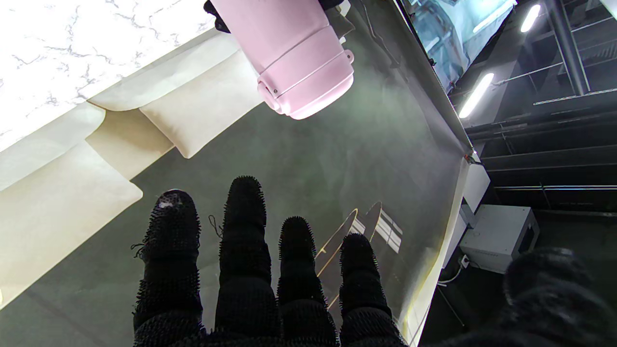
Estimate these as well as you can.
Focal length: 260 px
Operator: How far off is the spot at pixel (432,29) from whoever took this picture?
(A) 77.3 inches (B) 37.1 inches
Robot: A
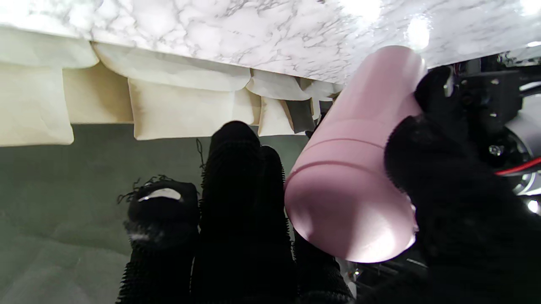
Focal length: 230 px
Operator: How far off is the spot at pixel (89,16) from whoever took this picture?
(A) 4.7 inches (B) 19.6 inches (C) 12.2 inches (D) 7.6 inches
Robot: C
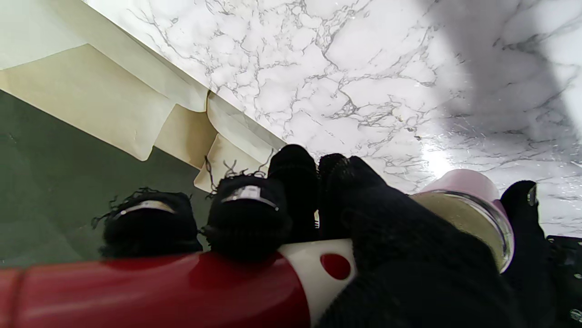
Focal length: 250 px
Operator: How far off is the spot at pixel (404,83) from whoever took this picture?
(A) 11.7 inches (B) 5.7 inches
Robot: A
